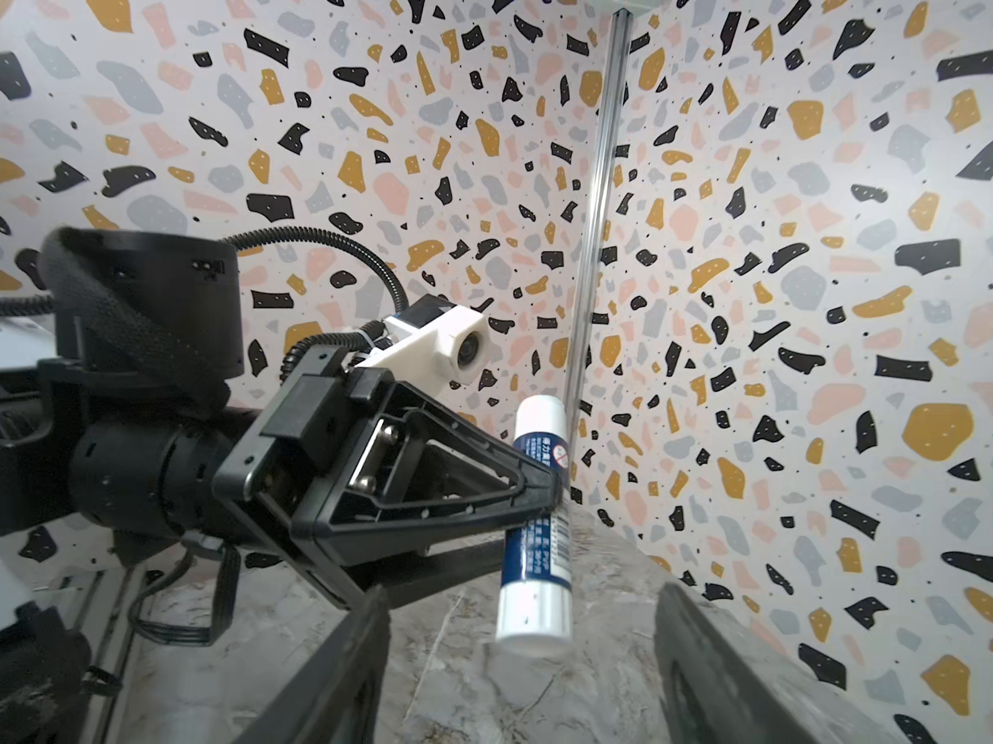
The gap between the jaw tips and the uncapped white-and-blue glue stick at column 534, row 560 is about 4.7 cm.
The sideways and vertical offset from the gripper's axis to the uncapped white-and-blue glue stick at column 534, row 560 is 0.5 cm right and 2.9 cm down.
